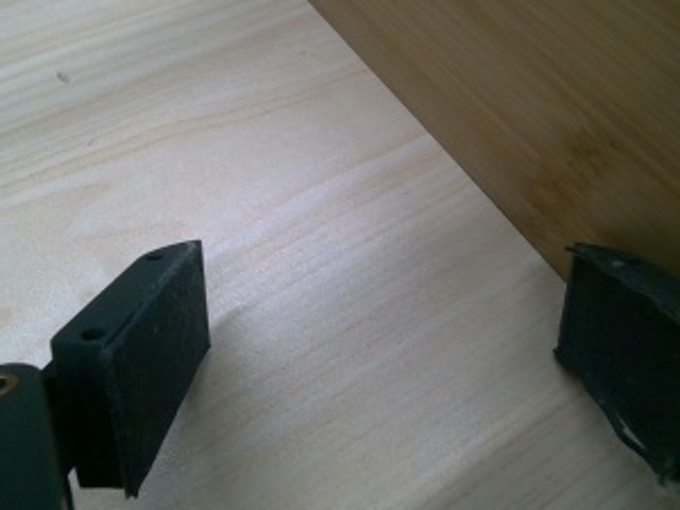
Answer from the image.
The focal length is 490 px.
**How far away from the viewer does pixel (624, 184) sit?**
roughly 0.116 m

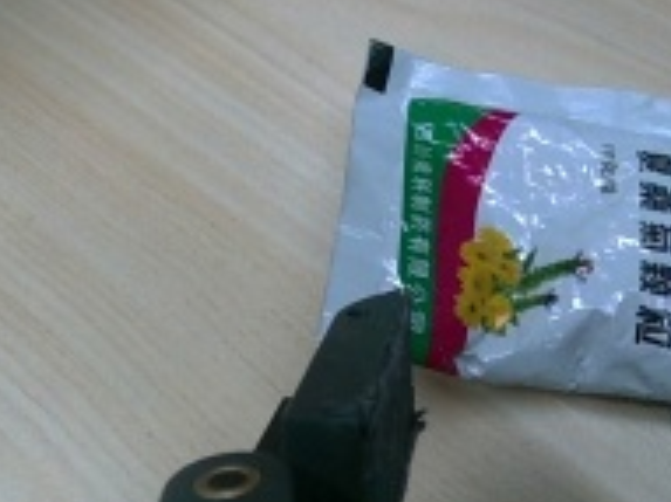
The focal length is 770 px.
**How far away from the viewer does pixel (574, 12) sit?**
roughly 0.176 m

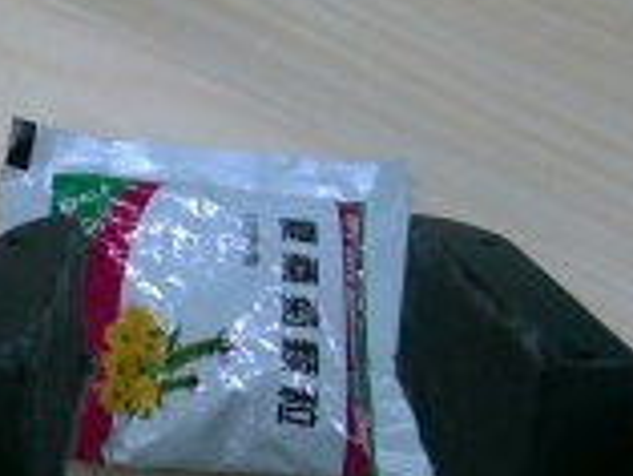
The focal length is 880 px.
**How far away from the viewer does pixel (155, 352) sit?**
roughly 0.152 m

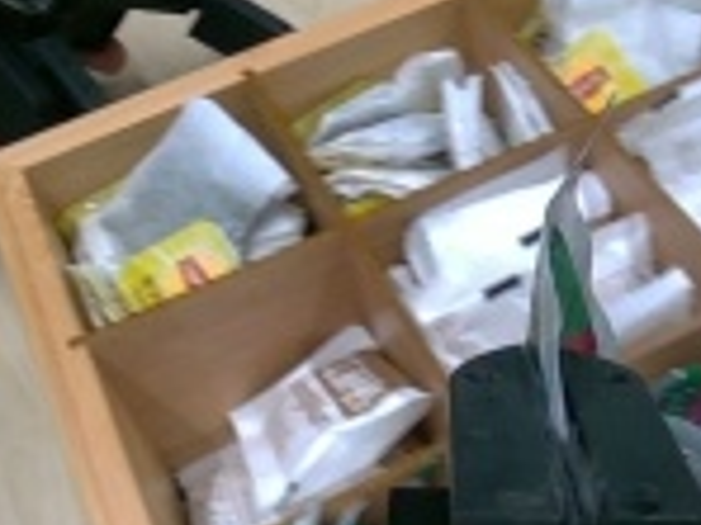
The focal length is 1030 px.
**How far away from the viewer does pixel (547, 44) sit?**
roughly 0.316 m

